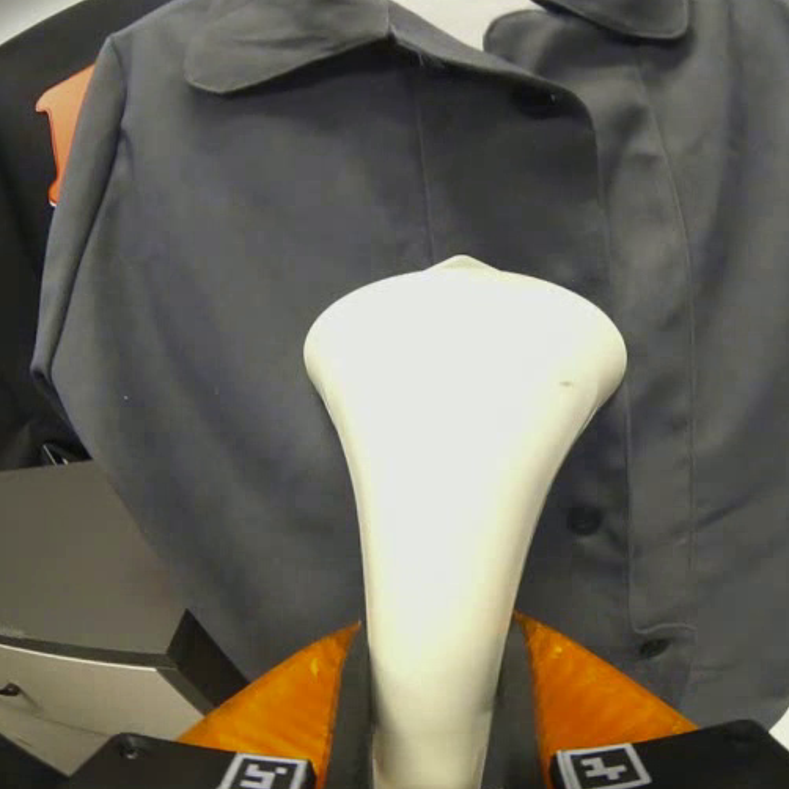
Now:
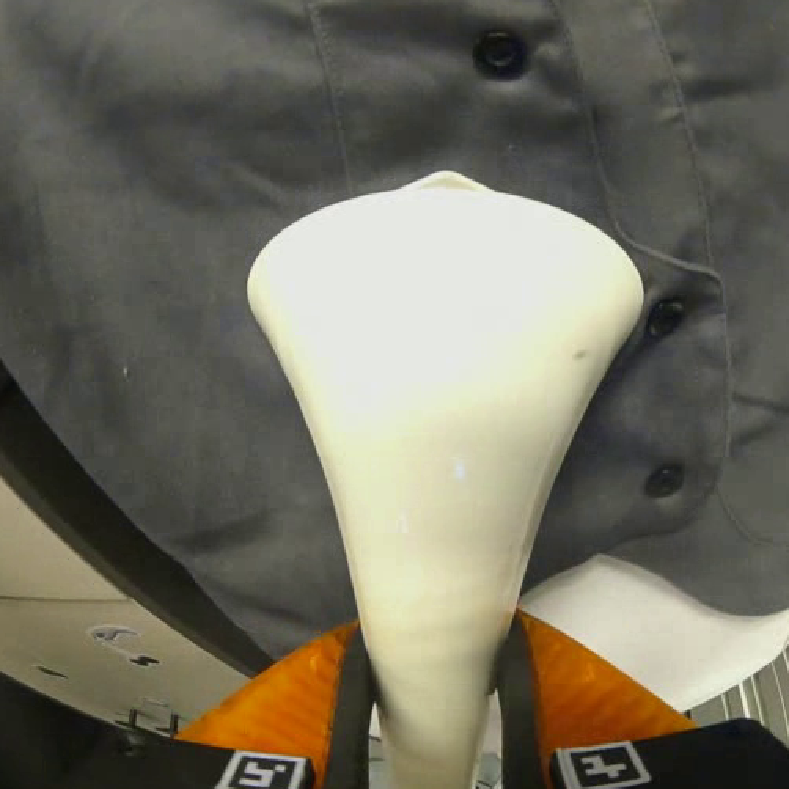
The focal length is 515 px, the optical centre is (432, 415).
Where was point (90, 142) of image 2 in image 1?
[286, 526]
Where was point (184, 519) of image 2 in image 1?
hidden
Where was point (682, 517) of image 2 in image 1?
hidden
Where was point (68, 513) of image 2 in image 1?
hidden
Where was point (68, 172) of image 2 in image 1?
[268, 543]
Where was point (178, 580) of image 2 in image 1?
hidden
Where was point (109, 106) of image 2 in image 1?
[301, 502]
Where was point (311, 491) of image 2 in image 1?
hidden
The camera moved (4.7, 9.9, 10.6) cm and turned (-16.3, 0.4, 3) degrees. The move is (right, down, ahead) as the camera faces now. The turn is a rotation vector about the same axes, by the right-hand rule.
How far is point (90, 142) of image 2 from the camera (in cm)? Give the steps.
Same point in image 1: (286, 526)
Lens distortion: too large to triangulate
Depth by eye: about 11.6 cm
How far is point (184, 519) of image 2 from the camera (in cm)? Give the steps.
Same point in image 1: hidden, so can't triangulate
Depth by eye: about 18.1 cm
